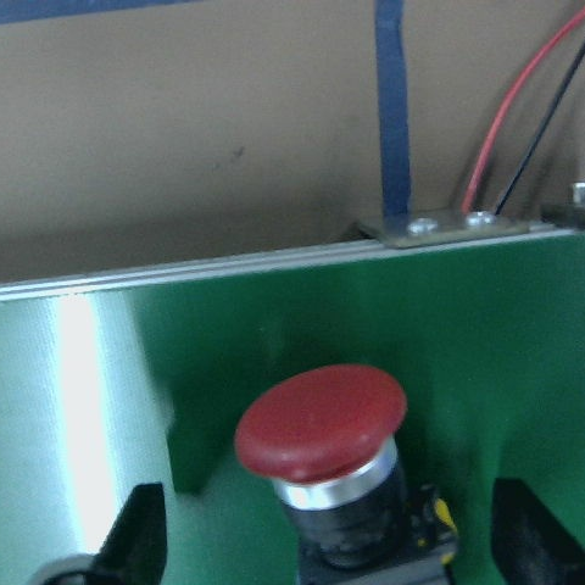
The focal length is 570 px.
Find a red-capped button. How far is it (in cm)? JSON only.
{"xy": [323, 421], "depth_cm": 12.5}
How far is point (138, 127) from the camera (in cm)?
20.1
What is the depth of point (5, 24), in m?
0.19
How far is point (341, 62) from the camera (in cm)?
19.6
